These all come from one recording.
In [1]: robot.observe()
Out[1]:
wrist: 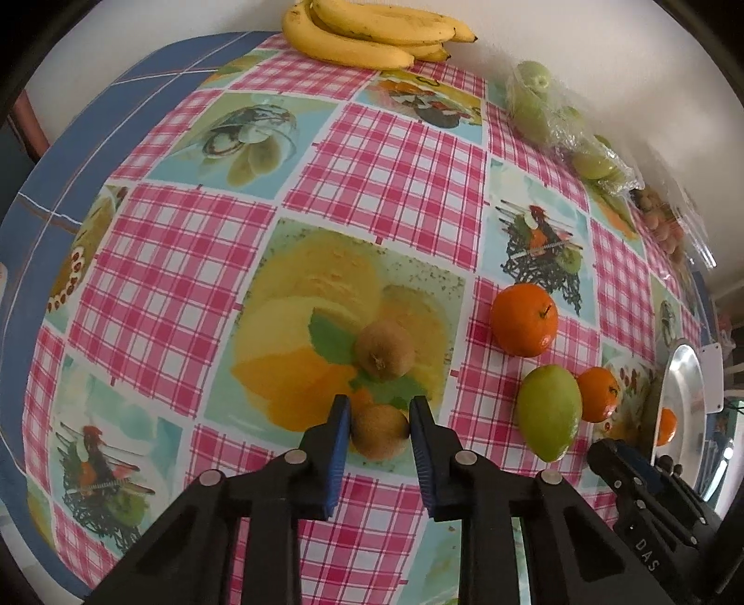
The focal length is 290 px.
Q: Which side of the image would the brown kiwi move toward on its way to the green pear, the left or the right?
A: Right
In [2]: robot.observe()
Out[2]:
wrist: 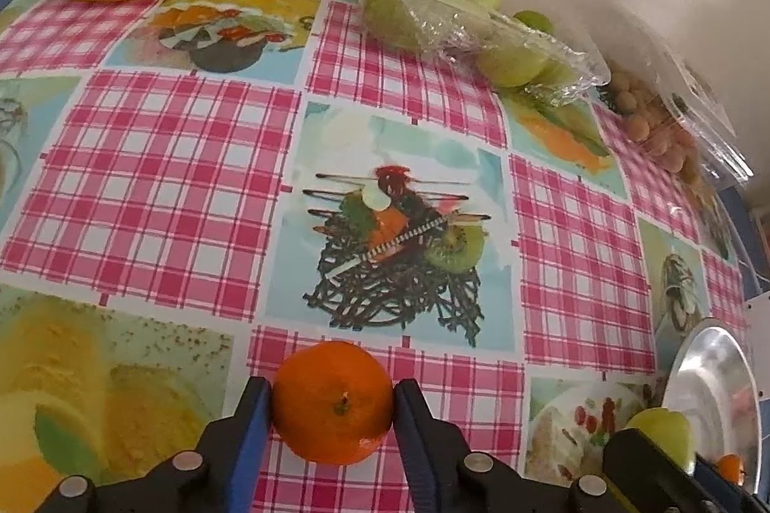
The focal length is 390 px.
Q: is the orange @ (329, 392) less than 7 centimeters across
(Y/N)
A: Y
